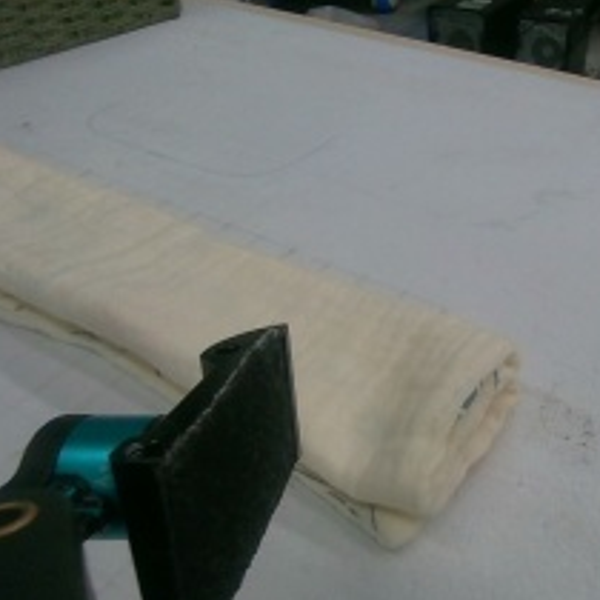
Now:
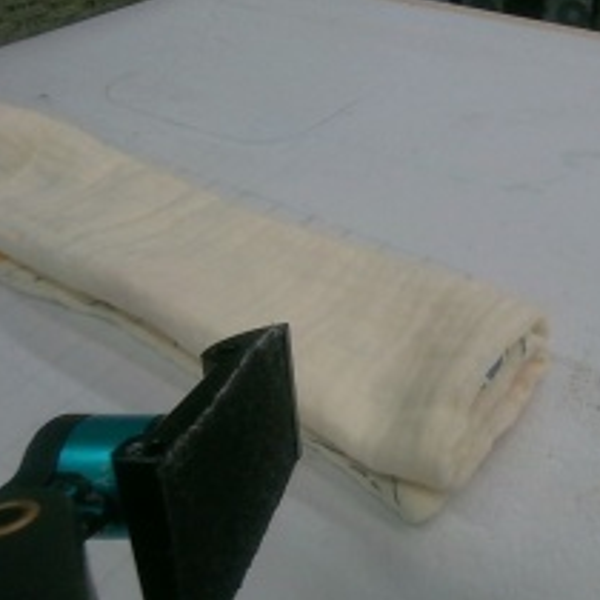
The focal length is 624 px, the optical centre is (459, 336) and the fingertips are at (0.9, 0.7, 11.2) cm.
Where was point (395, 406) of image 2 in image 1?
[377, 436]
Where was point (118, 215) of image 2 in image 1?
[104, 247]
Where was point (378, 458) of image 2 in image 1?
[359, 487]
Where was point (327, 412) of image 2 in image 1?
[310, 443]
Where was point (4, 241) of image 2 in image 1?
out of view
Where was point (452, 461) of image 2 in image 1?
[430, 488]
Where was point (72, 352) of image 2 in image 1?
[54, 381]
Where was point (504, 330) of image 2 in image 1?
[479, 361]
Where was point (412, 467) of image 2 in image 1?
[392, 494]
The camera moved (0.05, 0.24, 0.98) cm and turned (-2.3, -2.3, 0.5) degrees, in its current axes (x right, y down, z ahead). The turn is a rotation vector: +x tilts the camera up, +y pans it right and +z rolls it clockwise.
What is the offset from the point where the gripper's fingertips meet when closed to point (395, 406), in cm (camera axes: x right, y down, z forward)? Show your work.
Same point in image 1: (377, 436)
Lens distortion: small
With the camera's turn undone = (377, 436) rotated by (2.3, 2.3, -0.5) degrees = (404, 411)
Disparity in x = 404 - 395 = 9 px, too small to triangulate
Estimated depth ≈ 16.9 cm
Right of the camera = (x - centre x) * depth / focal length = (395 - 459) * 16.9 / 624 = -1.7 cm
Down from the camera = (y - centre y) * depth / focal length = (406 - 336) * 16.9 / 624 = 1.9 cm
Offset = (right, down, depth) - fingertips = (-1.7, 1.9, 16.9) - (0.9, 0.7, 11.2) = (-2.6, 1.2, 5.7) cm
Between the fingers? no
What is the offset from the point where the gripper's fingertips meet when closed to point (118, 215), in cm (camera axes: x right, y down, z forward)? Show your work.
Same point in image 1: (104, 247)
Lens distortion: small
With the camera's turn undone = (104, 247) rotated by (2.3, 2.3, -0.5) degrees = (133, 226)
Disparity in x = 133 - 118 = 15 px
Pixels from centre = 133 - 459 = -326 px
Depth = (focal length * move right - pixels from centre * move ahead) / disparity = (624 * 0.05 - (-326) * 0.98) / 15 = (31.2 - (-319.48)) / 15 = 350.68 / 15 = 23.4 cm
Right of the camera = (x - centre x) * depth / focal length = (118 - 459) * 23.4 / 624 = -12.8 cm
Down from the camera = (y - centre y) * depth / focal length = (215 - 336) * 23.4 / 624 = -4.5 cm
Offset = (right, down, depth) - fingertips = (-12.8, -4.5, 23.4) - (0.9, 0.7, 11.2) = (-13.7, -5.2, 12.2) cm
Between the fingers? no
